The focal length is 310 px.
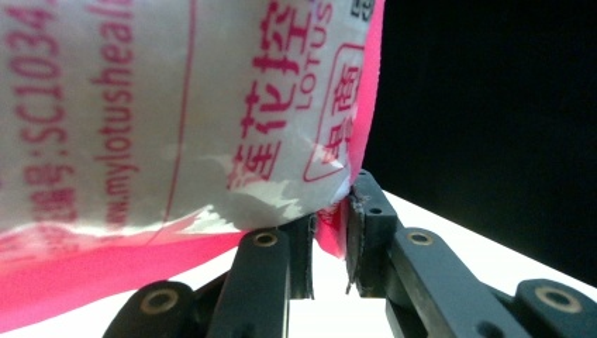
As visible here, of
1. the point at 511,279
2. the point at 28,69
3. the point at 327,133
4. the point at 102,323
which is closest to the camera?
the point at 28,69

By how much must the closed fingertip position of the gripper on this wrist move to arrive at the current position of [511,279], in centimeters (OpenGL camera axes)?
(16.4, -8.2, -13.3)

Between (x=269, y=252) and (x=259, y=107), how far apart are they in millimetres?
32

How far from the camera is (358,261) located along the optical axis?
0.261 ft

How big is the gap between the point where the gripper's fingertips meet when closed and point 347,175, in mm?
30

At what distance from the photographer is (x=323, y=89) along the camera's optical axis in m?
0.06

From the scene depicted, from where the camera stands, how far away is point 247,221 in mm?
76

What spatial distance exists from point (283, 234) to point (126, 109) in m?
0.04

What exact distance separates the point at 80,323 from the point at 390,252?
0.14 metres

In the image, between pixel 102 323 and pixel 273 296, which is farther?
pixel 102 323

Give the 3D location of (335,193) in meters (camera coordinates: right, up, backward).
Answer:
(0.010, -0.007, -0.085)

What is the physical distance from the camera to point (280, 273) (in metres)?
0.06

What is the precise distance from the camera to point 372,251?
78 mm

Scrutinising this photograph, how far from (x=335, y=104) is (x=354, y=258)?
42 mm

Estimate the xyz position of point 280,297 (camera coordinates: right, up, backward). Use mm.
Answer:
(-3, -23, -55)

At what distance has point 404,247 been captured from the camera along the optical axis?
69 mm

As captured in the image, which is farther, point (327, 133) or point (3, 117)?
point (327, 133)

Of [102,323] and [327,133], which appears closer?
[327,133]

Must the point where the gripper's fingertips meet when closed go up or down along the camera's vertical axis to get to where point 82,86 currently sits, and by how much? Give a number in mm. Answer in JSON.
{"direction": "up", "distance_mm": 19}

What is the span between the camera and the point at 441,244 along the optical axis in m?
0.07

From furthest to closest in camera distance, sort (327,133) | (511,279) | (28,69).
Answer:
1. (511,279)
2. (327,133)
3. (28,69)

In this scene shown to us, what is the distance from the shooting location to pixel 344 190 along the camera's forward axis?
0.284 feet

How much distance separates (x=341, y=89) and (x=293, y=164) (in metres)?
0.02

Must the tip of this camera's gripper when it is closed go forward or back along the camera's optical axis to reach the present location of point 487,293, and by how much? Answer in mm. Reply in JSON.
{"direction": "back", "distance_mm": 59}

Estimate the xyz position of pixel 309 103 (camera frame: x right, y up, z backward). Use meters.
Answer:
(0.002, 0.014, -0.063)

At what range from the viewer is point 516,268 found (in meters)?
0.26
